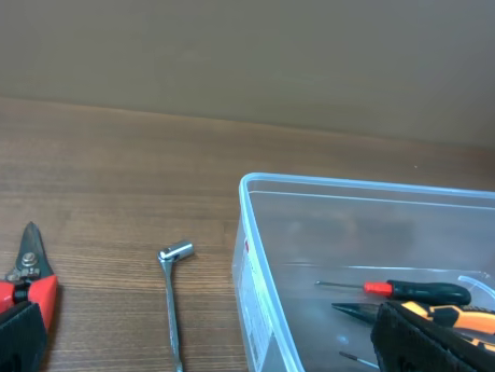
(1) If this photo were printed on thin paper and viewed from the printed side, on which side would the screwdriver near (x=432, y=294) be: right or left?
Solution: right
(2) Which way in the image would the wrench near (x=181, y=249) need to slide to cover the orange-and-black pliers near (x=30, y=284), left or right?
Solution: left
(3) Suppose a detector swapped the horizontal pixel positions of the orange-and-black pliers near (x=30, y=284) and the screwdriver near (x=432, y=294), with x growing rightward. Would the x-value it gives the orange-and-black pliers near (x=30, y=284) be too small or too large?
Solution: too large
